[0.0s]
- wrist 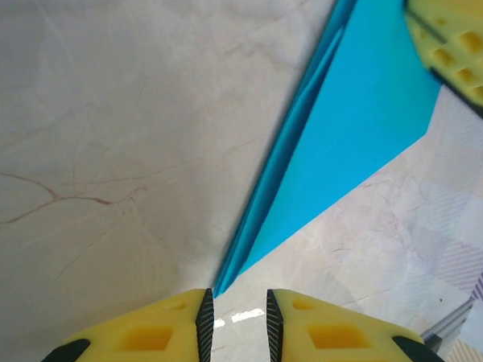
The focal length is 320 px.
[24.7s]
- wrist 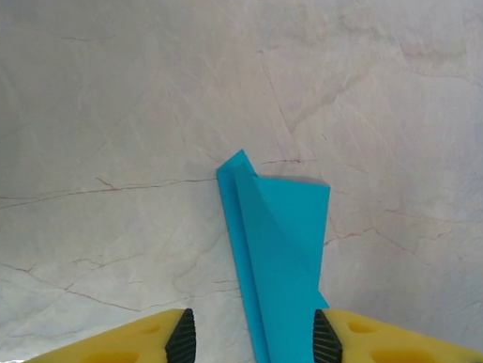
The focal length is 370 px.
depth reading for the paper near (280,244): 18.8 cm
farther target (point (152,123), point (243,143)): point (243,143)
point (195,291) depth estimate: 16.5 cm
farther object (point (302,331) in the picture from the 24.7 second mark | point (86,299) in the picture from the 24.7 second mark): point (302,331) in the picture from the 24.7 second mark
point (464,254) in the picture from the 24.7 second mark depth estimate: 32.7 cm
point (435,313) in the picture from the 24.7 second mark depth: 30.4 cm
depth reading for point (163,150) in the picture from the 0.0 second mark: 7.9 cm
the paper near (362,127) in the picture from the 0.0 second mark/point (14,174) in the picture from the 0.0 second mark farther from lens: the paper near (362,127) in the picture from the 0.0 second mark
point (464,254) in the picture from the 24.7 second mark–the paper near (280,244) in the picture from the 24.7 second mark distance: 23.3 cm
